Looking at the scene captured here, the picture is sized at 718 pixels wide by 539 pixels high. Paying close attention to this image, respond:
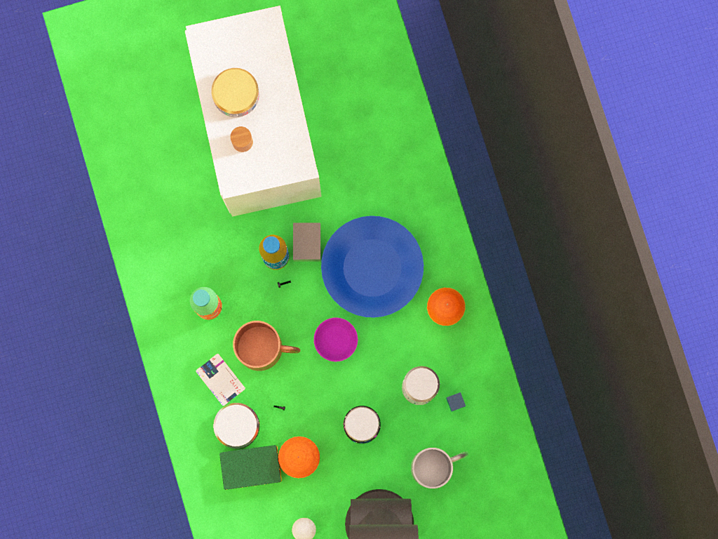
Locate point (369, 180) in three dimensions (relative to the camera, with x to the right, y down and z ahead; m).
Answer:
(0.021, -0.173, 3.028)

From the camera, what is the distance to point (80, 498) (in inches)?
143.53

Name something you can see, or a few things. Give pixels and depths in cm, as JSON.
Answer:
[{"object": "sponge", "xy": [250, 467], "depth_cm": 292.1}, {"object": "bottle", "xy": [206, 303], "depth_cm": 283.8}]

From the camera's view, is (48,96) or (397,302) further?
(48,96)

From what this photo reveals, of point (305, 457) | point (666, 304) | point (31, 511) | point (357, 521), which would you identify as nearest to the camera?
point (666, 304)

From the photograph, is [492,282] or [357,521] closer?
[357,521]

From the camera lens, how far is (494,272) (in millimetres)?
3715

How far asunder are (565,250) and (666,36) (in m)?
0.932

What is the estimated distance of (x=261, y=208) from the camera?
300.0cm

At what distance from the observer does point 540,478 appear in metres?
2.954

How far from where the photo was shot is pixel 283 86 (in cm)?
284.8

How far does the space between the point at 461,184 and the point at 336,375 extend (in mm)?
911

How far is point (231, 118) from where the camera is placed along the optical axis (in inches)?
111.84

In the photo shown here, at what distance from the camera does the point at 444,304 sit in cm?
293.0

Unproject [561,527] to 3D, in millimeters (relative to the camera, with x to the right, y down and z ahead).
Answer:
(380, 484, 2942)

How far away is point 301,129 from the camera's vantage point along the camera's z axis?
2.838 metres

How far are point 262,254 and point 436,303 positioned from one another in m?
0.339

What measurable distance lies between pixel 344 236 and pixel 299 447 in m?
0.414
